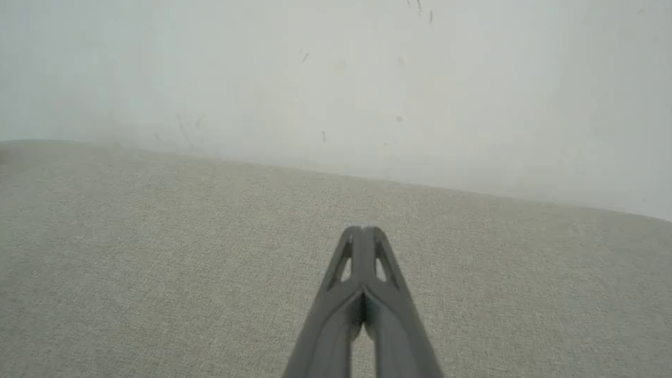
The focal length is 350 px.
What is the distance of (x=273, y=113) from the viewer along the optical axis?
610 mm

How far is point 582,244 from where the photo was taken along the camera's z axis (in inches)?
14.61

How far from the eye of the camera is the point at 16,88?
0.693 metres

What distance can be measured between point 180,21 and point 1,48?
1.256 ft

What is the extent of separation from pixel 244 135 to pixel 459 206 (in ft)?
1.349

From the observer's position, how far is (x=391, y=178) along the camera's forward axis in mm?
631

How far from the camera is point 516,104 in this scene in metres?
0.513

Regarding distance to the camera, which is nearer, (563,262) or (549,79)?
(563,262)

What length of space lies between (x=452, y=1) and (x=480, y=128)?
0.198m

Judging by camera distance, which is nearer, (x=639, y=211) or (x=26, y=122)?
(x=639, y=211)

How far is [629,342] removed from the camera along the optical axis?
0.257m

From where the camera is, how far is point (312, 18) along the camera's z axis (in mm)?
508

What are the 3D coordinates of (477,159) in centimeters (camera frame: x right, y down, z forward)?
(24.4, -5.1, 57.8)

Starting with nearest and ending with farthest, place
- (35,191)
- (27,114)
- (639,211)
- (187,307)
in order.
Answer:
1. (187,307)
2. (35,191)
3. (639,211)
4. (27,114)

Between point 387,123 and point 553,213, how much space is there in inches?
11.26

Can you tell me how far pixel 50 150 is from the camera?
518 mm

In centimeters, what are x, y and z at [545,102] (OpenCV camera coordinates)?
(32.1, -13.3, 50.2)

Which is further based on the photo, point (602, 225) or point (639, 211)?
point (639, 211)

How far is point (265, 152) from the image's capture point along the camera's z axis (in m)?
0.657

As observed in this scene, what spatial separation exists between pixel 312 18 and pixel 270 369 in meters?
0.461

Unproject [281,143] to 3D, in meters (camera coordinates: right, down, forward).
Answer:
(-0.098, -0.082, 0.641)

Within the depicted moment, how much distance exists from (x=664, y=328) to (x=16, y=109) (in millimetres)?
1077

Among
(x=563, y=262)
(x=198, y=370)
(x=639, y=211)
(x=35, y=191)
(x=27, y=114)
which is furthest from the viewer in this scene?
(x=27, y=114)
